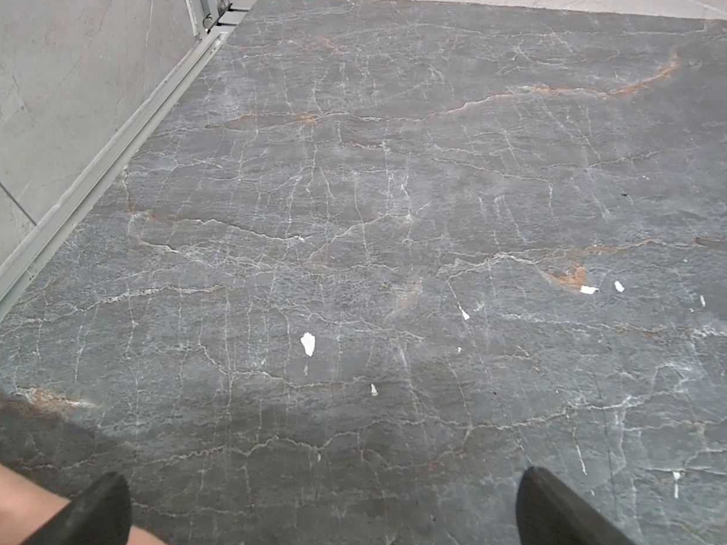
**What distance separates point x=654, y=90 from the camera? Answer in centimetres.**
28.5 centimetres

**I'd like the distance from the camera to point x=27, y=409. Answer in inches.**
5.9 inches

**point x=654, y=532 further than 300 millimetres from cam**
no

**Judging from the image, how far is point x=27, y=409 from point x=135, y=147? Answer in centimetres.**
16.3 centimetres

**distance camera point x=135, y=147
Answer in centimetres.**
24.7 centimetres

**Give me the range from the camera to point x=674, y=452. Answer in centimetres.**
15.4 centimetres

